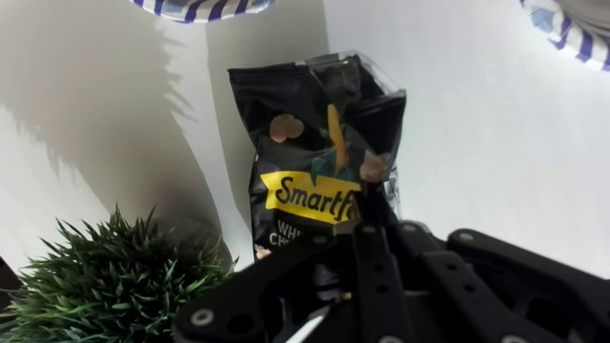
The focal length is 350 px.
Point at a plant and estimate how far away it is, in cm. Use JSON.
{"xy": [105, 291], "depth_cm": 17.1}
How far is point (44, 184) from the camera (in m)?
0.278
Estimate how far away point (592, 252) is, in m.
0.248
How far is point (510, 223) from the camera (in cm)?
24.7
